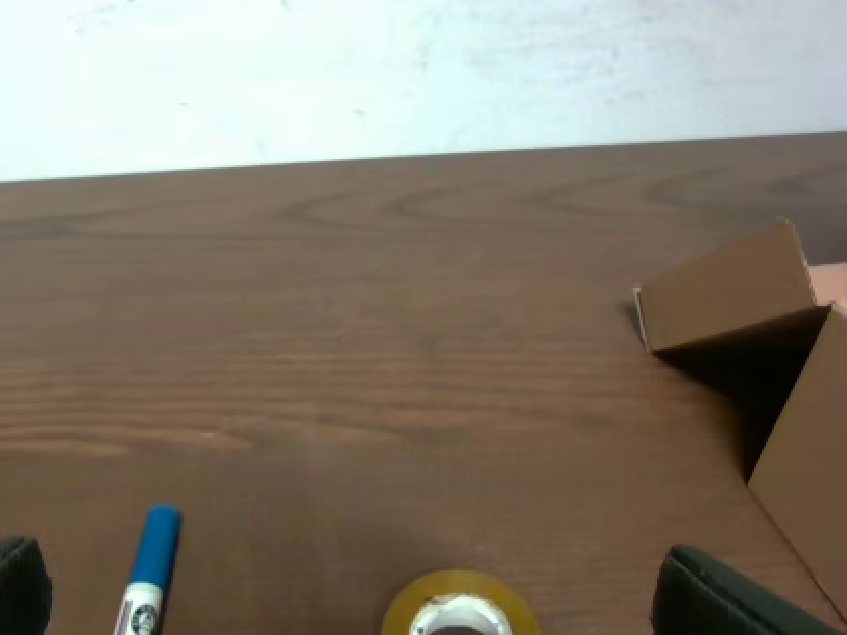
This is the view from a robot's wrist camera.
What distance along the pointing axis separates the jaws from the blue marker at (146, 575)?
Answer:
roughly 12.1 cm
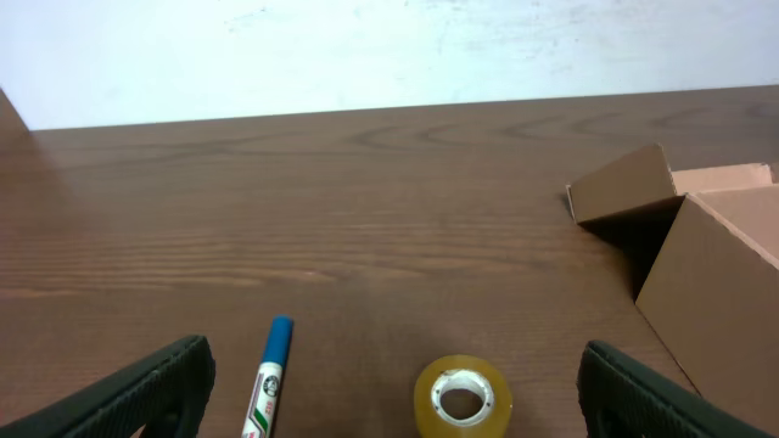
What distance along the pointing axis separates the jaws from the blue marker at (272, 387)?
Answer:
roughly 10.2 cm
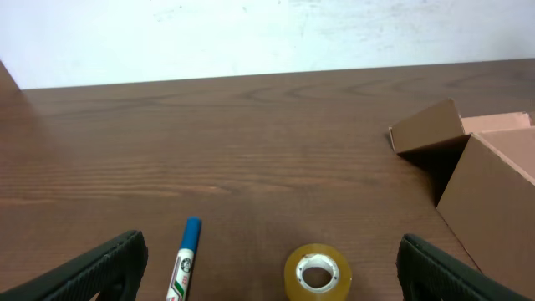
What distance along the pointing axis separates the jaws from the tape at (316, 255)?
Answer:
roughly 10.3 cm
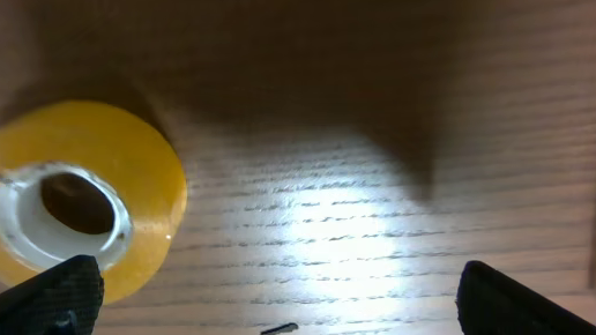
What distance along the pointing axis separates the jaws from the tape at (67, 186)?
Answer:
roughly 2.3 cm
